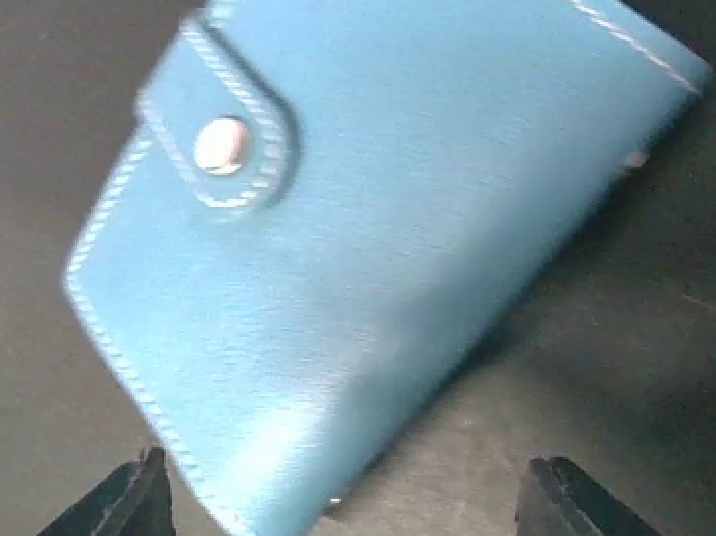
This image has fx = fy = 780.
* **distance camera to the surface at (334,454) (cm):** 12.3
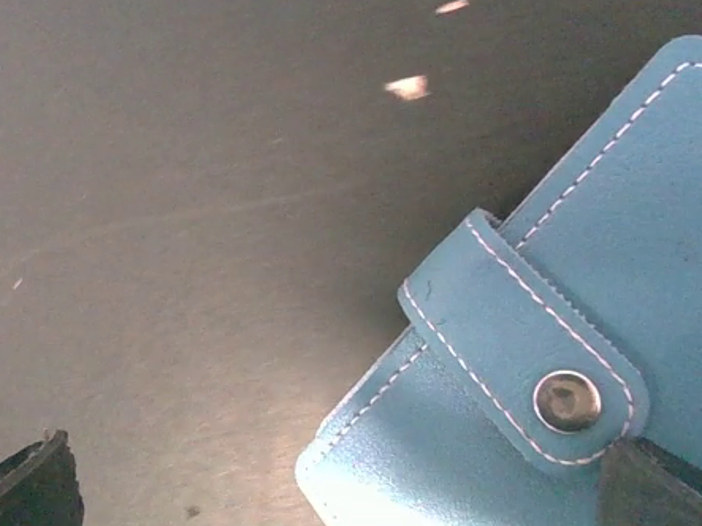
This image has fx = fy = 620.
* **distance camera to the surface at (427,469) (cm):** 11.1
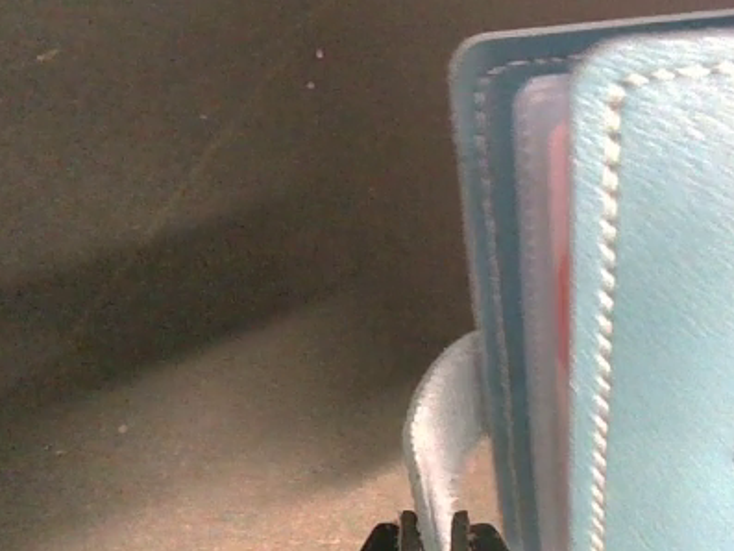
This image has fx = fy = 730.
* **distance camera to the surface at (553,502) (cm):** 10.7
